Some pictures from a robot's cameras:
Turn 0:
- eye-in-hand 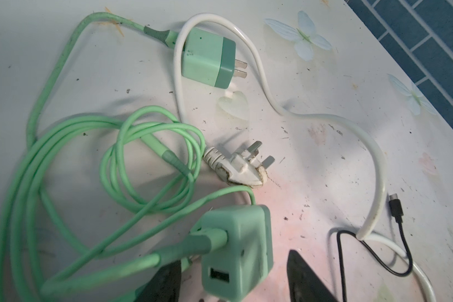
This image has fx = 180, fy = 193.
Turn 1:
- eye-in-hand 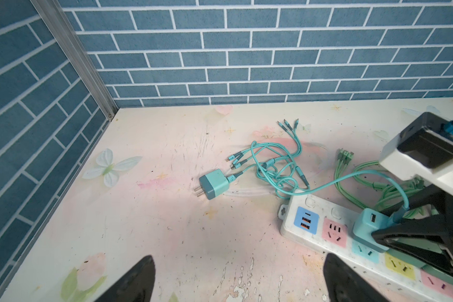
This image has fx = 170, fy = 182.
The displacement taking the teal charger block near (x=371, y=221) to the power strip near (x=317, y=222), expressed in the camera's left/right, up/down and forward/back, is 4 cm to the left, 2 cm down and 6 cm forward.
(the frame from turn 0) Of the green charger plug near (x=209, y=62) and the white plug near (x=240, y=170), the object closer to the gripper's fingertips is the white plug.
